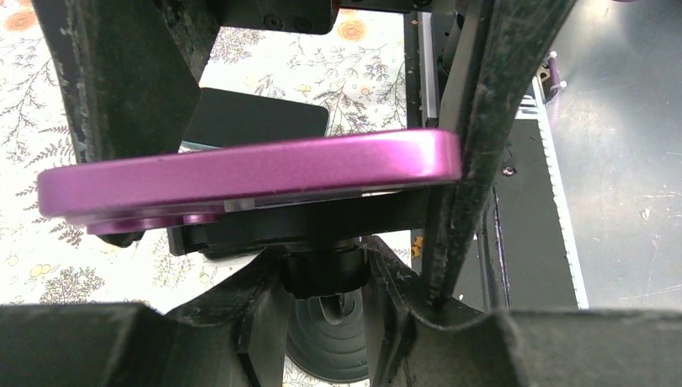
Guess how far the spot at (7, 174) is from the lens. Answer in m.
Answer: 0.34 m
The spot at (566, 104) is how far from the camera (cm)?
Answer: 40 cm
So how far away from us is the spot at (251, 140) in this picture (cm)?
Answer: 36 cm
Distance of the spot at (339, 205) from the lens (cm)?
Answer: 10 cm
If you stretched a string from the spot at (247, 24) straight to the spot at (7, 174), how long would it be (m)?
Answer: 0.37 m
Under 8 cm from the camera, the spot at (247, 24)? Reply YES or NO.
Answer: NO
